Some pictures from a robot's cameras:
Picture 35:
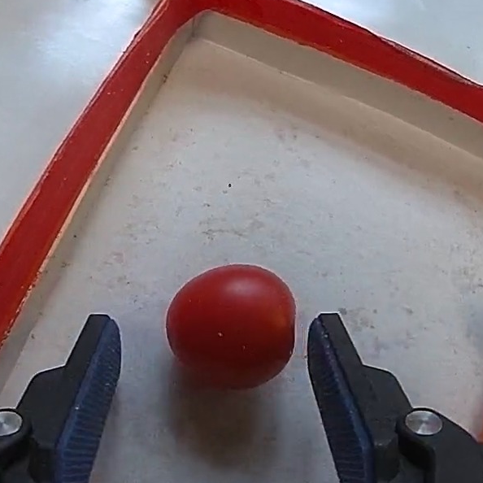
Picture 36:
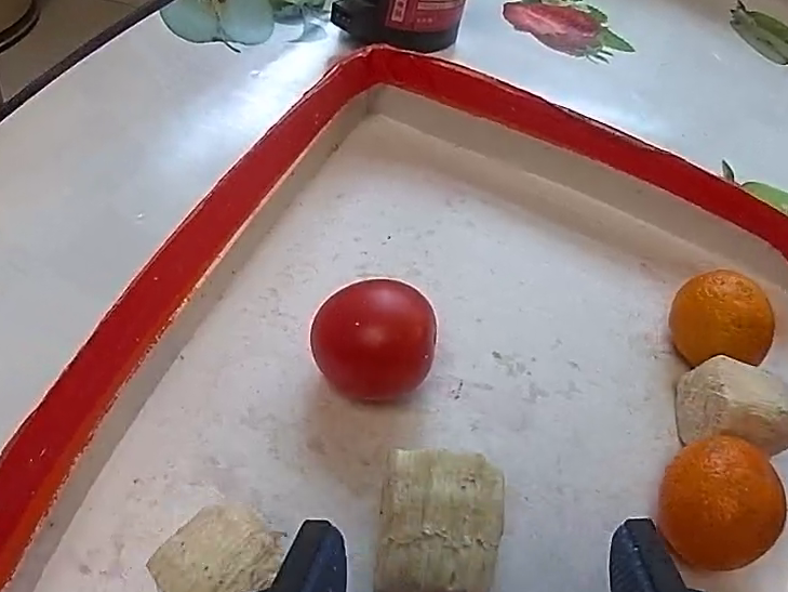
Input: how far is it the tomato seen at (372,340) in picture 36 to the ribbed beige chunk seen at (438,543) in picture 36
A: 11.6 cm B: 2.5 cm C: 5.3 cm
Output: C
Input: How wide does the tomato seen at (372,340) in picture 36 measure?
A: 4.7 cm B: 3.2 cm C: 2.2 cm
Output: B
